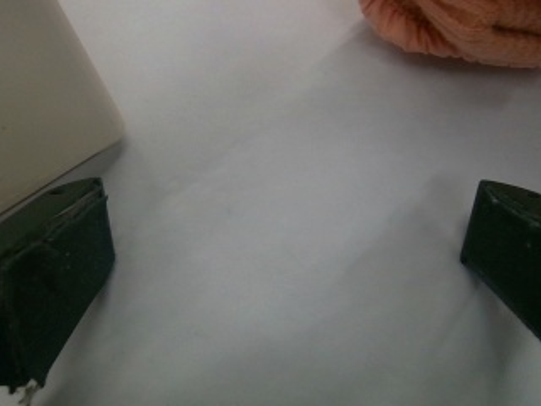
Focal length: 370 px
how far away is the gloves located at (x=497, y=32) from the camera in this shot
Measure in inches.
4.0 in.
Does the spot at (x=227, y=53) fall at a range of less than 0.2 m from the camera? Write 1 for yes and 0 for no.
1
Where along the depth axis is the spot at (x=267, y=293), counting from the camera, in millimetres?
Maybe 93 mm.
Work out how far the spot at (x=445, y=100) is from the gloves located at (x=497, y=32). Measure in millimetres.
Around 23 mm, point to point.
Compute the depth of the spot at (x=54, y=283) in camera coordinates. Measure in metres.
The spot at (x=54, y=283) sits about 0.065 m away.
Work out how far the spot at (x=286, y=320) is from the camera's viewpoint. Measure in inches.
Roughly 3.5 in.
